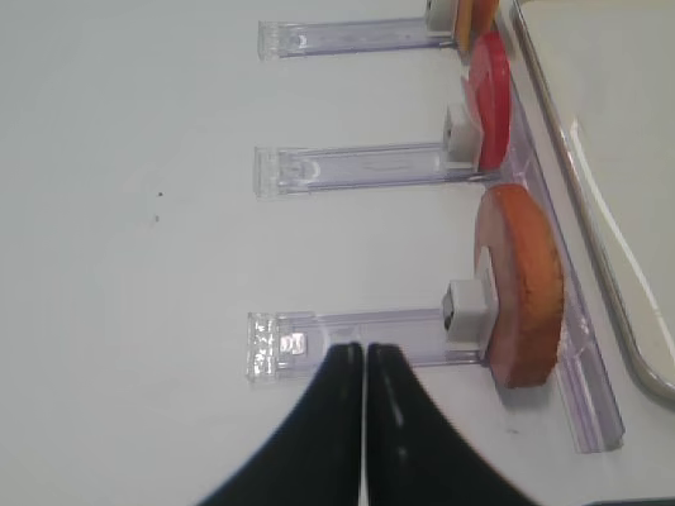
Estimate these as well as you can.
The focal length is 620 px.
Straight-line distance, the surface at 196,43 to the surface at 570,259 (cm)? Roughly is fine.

Straight-line distance, the surface at 196,43 to the surface at 570,259: 33 cm.

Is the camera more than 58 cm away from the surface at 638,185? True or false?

false

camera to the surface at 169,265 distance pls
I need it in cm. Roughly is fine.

The depth of the surface at 169,265 is 38 cm.

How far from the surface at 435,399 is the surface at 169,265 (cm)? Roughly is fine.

The Euclidean distance from the surface at 169,265 to the surface at 435,399 measures 17 cm.

